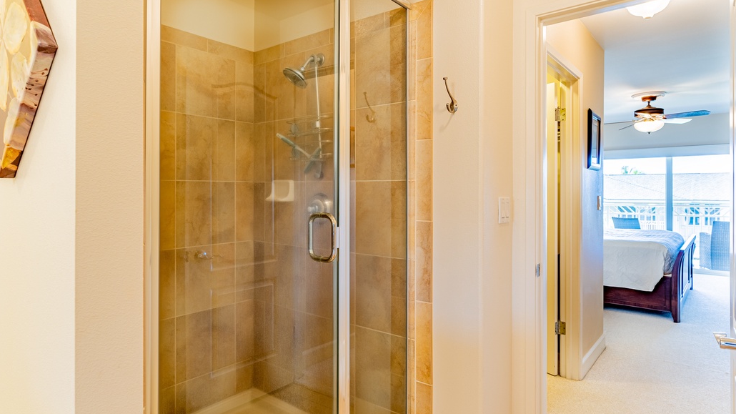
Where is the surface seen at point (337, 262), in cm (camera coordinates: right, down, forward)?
(-12, 22, 169)

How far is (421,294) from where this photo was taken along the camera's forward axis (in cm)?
195

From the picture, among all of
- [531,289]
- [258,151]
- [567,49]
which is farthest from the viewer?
[567,49]

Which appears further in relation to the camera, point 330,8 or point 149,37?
point 330,8

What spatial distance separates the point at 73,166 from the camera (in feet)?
2.85

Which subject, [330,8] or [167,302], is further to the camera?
[330,8]

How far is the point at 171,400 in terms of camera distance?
1369 mm

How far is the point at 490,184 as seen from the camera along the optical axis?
6.02 ft

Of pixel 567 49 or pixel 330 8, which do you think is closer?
pixel 330 8

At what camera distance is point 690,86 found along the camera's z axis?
5279 mm

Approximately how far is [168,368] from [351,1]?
59.3 inches

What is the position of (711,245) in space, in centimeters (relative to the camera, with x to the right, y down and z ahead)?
(588, 66, 721)

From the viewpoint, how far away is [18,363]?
117 cm

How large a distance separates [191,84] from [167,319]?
0.77 metres

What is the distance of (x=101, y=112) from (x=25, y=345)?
0.68m

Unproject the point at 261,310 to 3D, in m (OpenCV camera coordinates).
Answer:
(-0.42, 0.41, 1.68)

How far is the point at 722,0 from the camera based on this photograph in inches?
114

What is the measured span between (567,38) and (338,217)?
224cm

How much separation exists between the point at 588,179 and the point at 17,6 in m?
3.38

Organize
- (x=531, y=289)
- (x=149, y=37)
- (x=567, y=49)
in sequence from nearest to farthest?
(x=149, y=37) < (x=531, y=289) < (x=567, y=49)

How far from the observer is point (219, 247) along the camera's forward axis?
5.26ft

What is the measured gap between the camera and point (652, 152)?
7760mm

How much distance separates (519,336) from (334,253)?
1.01 metres
